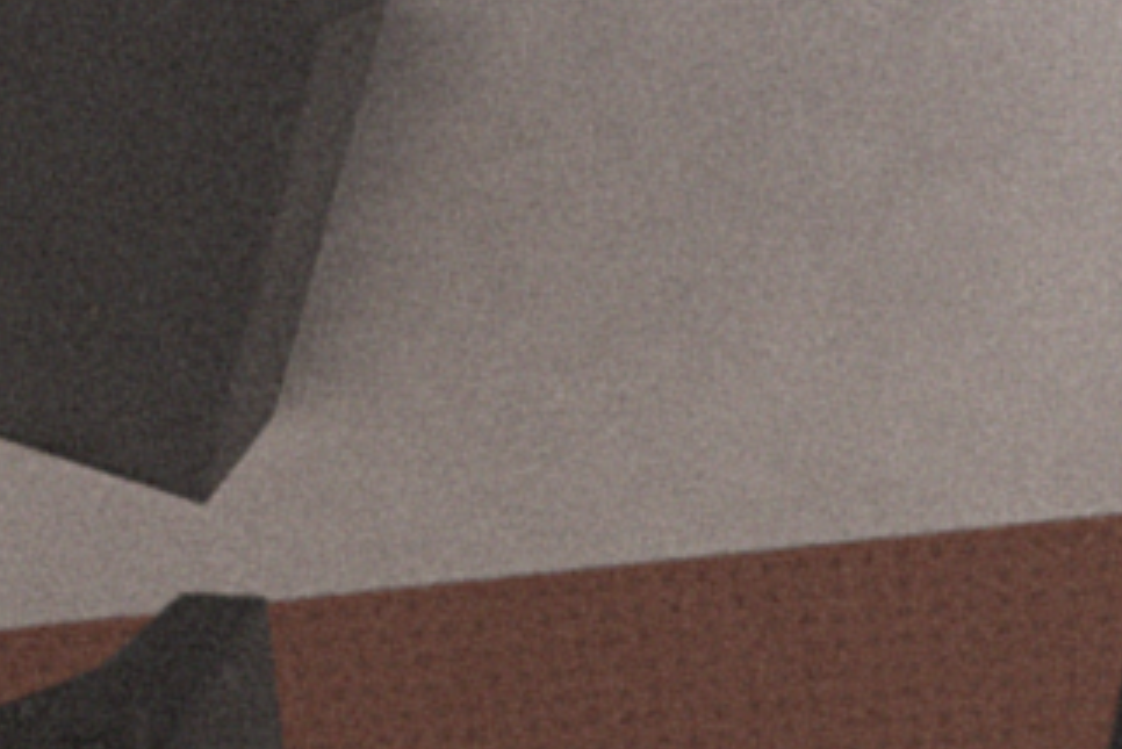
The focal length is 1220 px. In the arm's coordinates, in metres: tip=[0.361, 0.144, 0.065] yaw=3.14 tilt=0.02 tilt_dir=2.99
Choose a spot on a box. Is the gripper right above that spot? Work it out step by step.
Box: pixel (127, 182)
Going straight down, the gripper lands at: (698, 249)
Error right in the picture ≈ -0.094 m
Error up in the picture ≈ 0.020 m
Picture right, in the arm's axes = (cos(yaw), sin(yaw)) = (cos(3.14), sin(3.14)) = (-1.000, 0.002)
Picture up, in the arm's axes = (-sin(yaw), cos(yaw)) = (-0.002, -1.000)
Move = error right × picture right + error up × picture up = -0.094 × (-1.000, 0.002) + 0.020 × (-0.002, -1.000) = (0.094, -0.020) m
Target = tip + move = (0.361, 0.144) + (0.094, -0.020) = (0.455, 0.124) m
Length of the move = √(0.094² + (-0.020)²) = 0.096 m
Lined up (within 0.02 m)? 0.096 ≥ 0.02, so no
